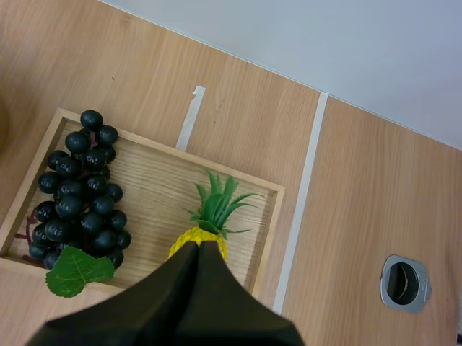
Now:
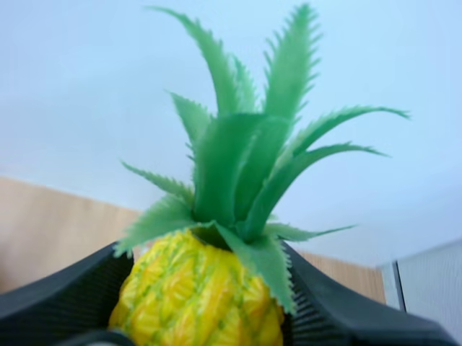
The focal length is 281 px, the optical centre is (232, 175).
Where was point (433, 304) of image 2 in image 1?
out of view
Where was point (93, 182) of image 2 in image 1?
out of view
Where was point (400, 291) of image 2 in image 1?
out of view
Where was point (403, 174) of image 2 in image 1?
out of view
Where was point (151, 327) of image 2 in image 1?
moved
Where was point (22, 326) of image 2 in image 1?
on the gripper
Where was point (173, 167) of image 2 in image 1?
out of view
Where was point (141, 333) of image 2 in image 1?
moved
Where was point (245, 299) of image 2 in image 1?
moved
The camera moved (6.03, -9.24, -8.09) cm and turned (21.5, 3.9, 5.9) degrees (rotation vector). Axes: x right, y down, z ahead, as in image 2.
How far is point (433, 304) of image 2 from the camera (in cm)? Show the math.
Match in image 1: out of view, so can't triangulate
Estimated depth ≈ 43.2 cm
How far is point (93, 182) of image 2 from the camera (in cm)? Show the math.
Match in image 1: out of view, so can't triangulate
Estimated depth ≈ 41.0 cm
